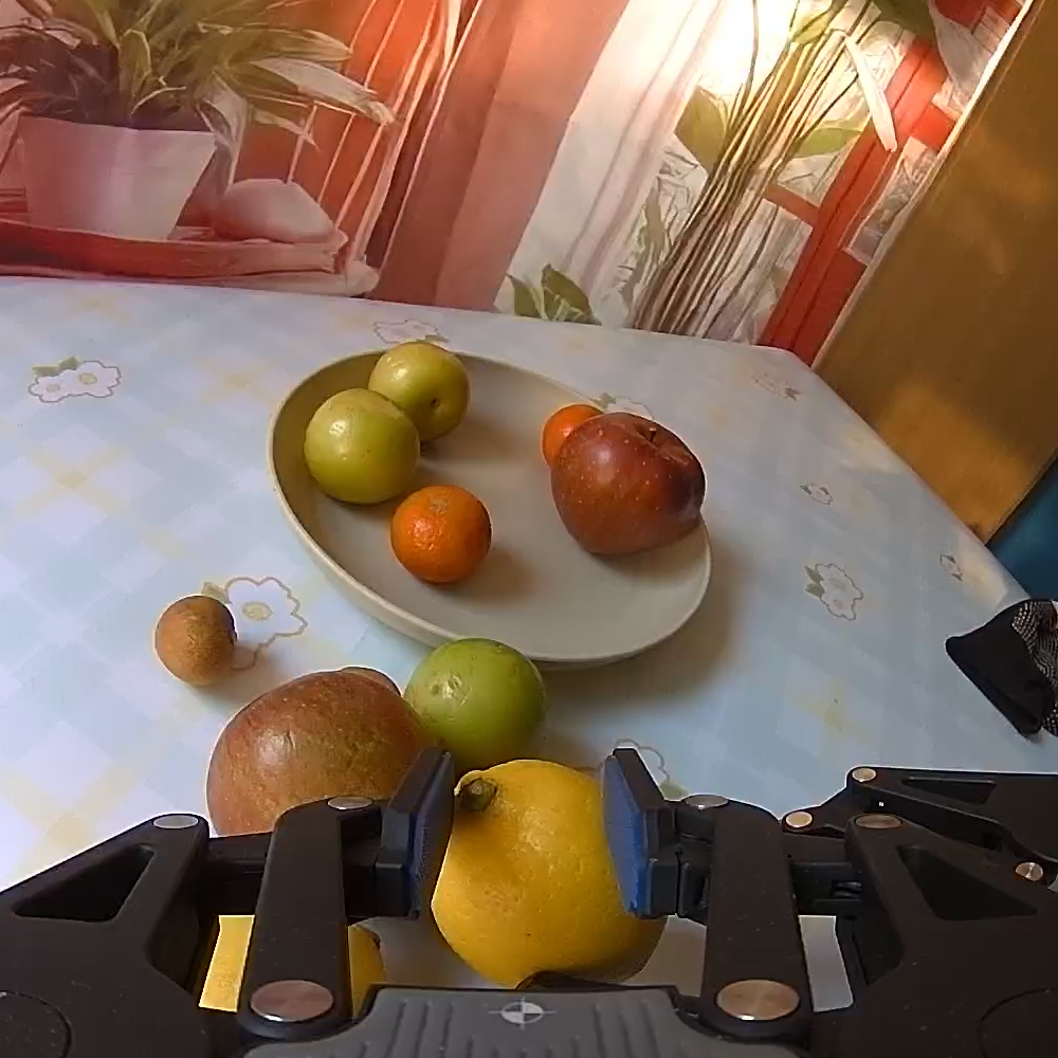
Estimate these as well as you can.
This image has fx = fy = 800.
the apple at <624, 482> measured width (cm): 6
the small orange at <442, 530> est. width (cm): 4
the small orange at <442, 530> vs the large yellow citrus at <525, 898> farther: small orange
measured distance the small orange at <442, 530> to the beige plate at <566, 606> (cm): 6
